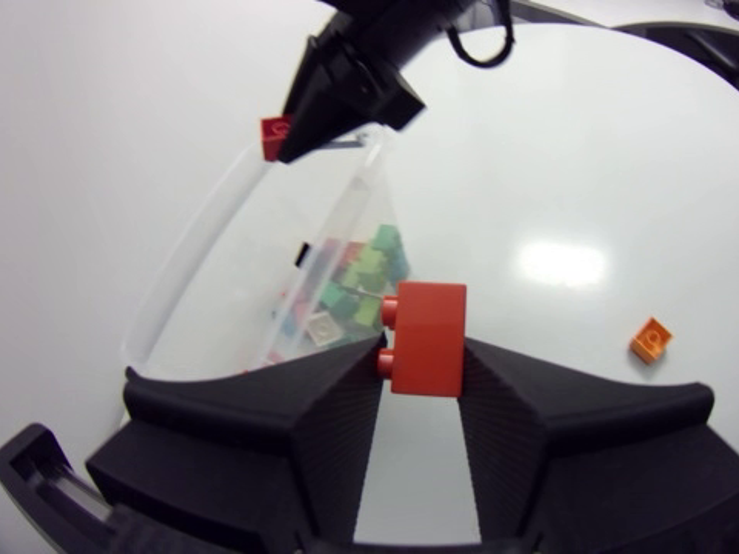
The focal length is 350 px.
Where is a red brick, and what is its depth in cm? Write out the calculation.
Location: (428, 337)
Endpoints: (418, 394), (425, 282)
Apparent size = √((425 - 418)² + (394 - 282)²) = 112 px
True size ≈ 3.4 cm
Distance from the camera = focal length · true size / apparent size = 350 · 3.4 / 112 = 10.6 cm
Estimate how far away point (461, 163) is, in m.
0.50
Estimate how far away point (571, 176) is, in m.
0.43
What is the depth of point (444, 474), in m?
0.27
